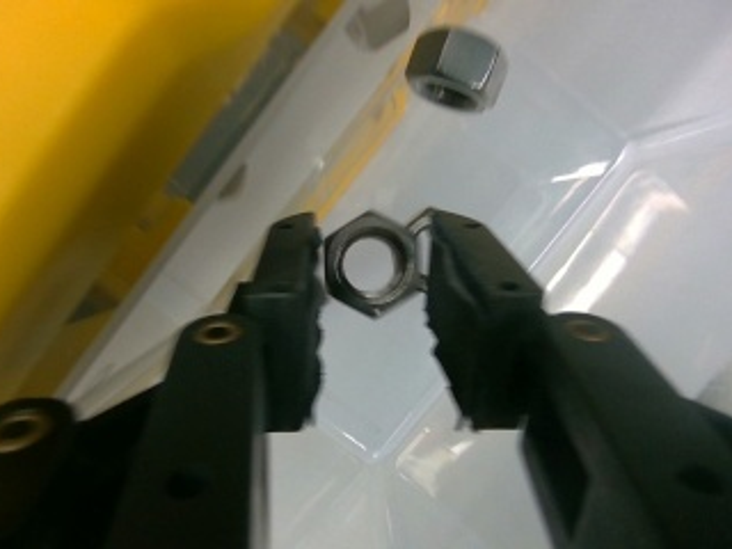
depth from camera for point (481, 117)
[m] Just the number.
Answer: 0.353
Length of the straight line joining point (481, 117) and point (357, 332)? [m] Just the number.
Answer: 0.176
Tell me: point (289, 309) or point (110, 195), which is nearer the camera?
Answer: point (110, 195)
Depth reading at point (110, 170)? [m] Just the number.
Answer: 0.044
